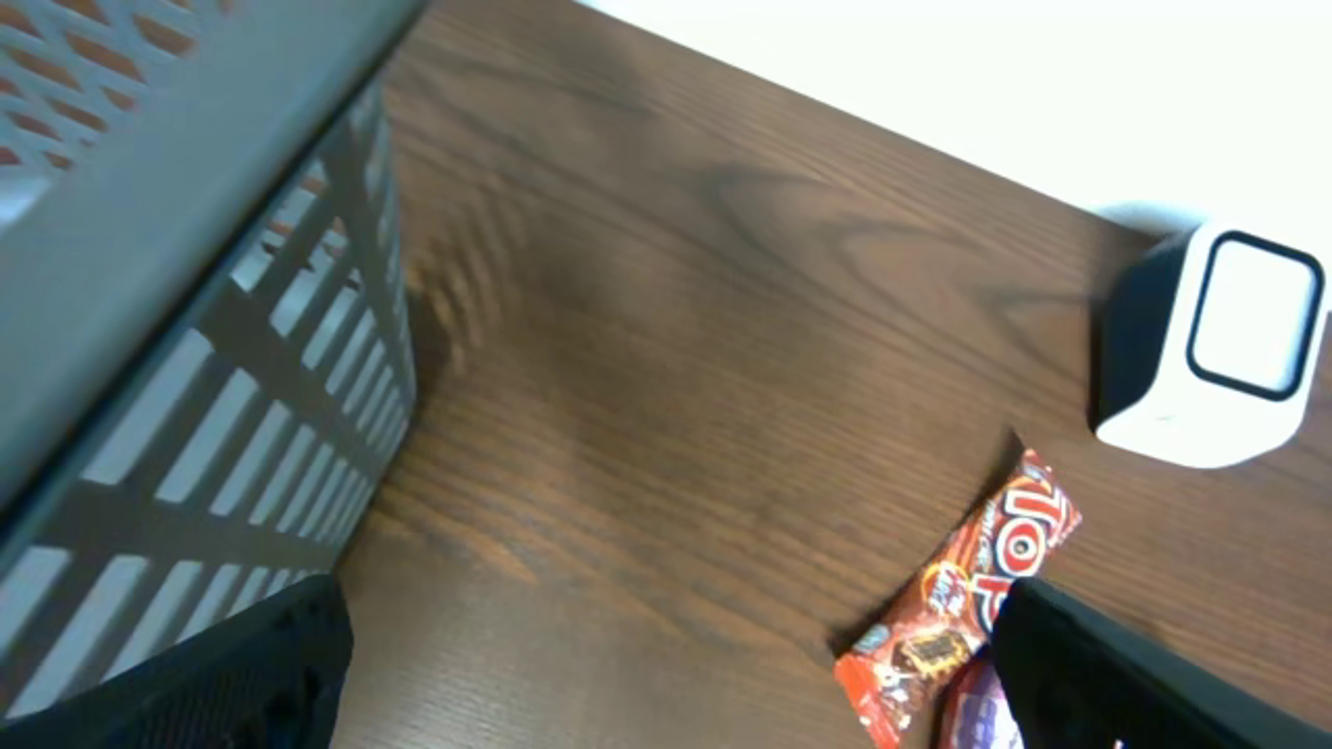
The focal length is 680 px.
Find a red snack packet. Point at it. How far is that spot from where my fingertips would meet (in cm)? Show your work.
Where the fingertips would meet: pixel (663, 614), depth ≈ 9.5 cm
Red snack packet: pixel (918, 646), depth ≈ 32.5 cm
Forward = object depth − fingertip depth = 32.5 − 9.5 = 23.0 cm
Right of the fingertips ≈ 12.1 cm
Down from the fingertips ≈ 9.7 cm
Total distance = √(forward² + right² + down²) = √(23.0² + 12.1² + 9.7²) = 27.7 cm
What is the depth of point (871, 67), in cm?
42.4
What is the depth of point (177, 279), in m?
0.070
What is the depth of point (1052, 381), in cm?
41.7
